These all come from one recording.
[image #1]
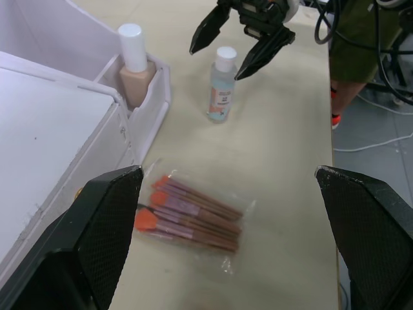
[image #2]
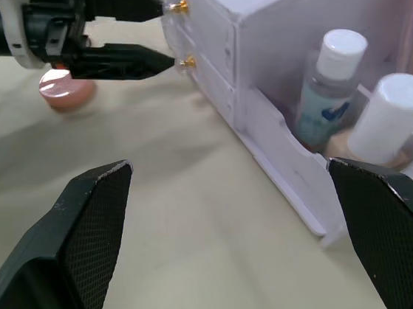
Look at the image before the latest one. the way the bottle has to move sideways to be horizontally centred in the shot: right.
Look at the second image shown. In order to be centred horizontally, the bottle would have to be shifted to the left.
